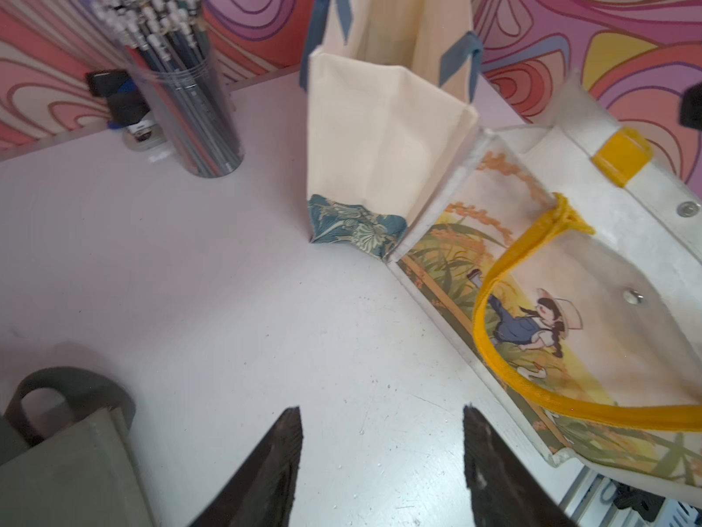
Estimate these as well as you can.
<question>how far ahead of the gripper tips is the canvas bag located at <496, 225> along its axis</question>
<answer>0.179 meters</answer>
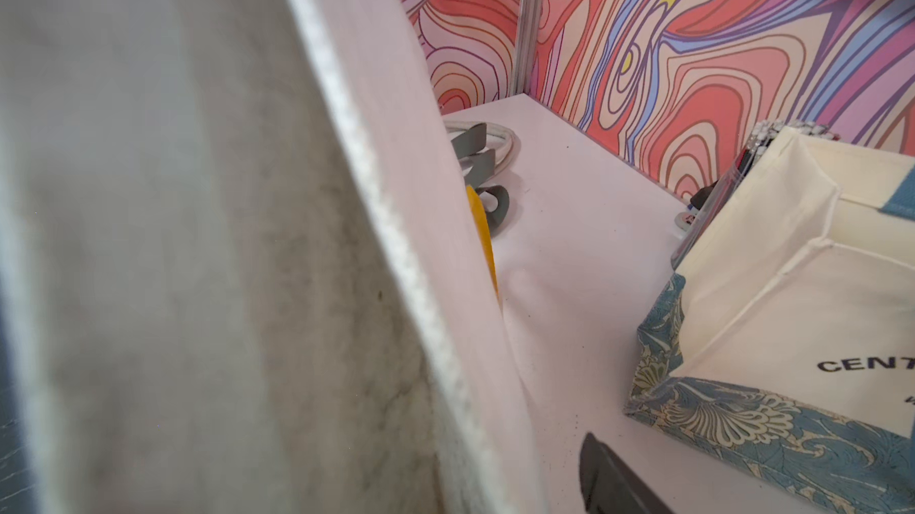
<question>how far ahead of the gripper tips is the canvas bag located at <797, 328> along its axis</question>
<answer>0.116 meters</answer>
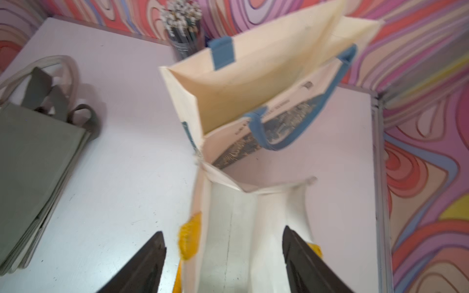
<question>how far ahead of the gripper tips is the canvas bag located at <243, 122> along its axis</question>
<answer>0.138 meters</answer>
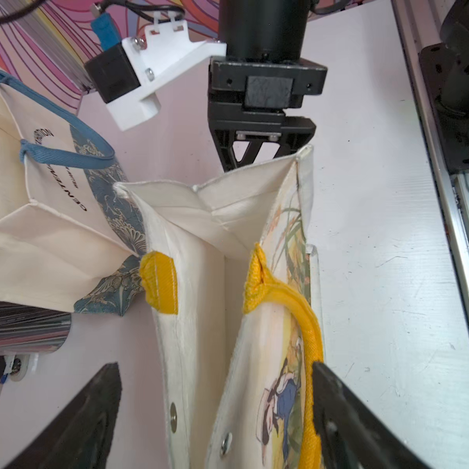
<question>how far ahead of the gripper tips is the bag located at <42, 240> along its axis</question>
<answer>0.172 meters</answer>
